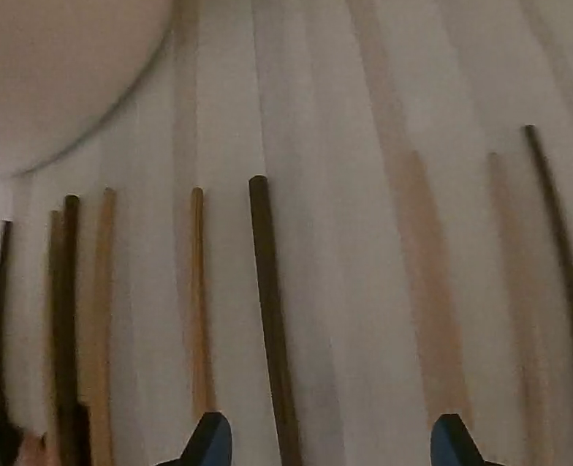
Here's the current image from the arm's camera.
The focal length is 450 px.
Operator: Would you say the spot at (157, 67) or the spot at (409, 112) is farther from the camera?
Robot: The spot at (157, 67), it's more distant.
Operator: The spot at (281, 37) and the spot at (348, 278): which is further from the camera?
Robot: The spot at (281, 37) is farther.
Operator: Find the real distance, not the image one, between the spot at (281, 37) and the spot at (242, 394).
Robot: Approximately 17.7 cm.
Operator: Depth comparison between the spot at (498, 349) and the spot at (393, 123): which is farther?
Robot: The spot at (393, 123) is the farther one.
